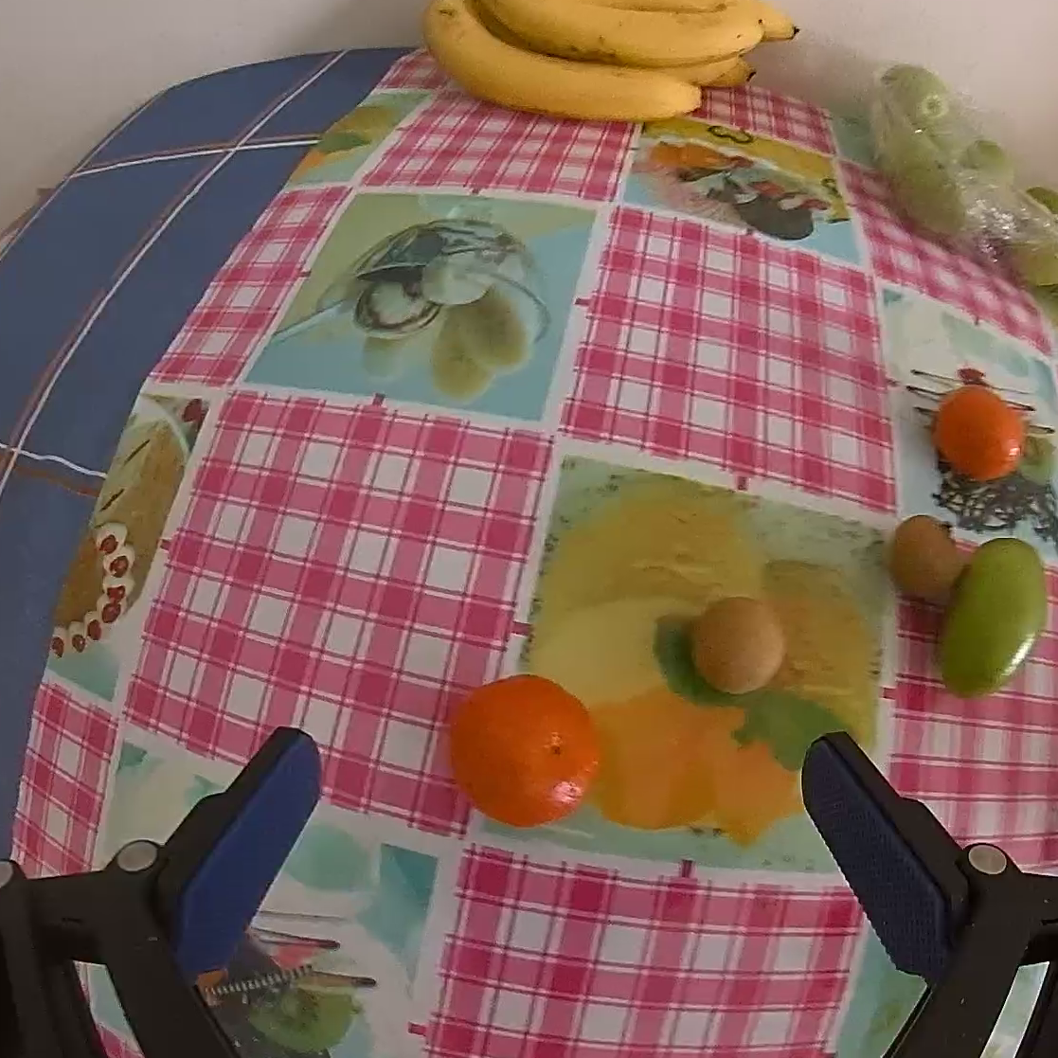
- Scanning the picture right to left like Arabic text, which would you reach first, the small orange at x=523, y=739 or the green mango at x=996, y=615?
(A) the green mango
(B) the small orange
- A
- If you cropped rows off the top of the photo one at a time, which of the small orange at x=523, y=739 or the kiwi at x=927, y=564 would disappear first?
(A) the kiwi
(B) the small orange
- A
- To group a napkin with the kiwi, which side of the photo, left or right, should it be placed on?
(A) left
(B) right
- B
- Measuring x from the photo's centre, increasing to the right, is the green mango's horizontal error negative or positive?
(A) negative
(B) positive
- B
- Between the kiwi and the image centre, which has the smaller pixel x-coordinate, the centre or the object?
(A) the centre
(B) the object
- A
